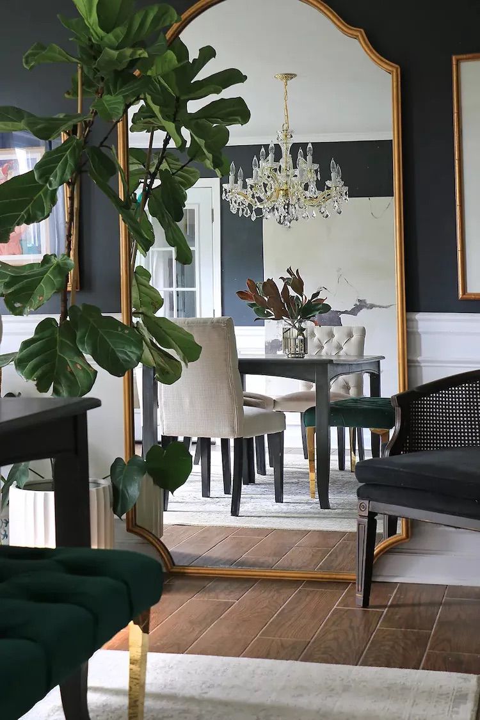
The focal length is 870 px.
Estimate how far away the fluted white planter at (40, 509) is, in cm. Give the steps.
Opposite edges: (8, 515), (114, 515)
True span: about 34.5 cm
Span in pixels = 114 - 8 = 106 px
Depth = focal length * true span / span in pixels = 870 * 34.5 / 106 = 283.2 cm
